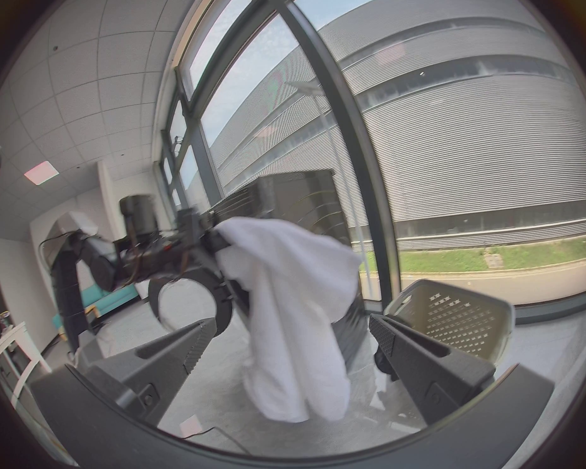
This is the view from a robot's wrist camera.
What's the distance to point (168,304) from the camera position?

About 65.6 cm

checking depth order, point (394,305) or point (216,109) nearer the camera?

Point (394,305)

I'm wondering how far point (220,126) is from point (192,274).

About 134.9 cm

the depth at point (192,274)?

About 68.4 cm

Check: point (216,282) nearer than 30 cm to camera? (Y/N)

N

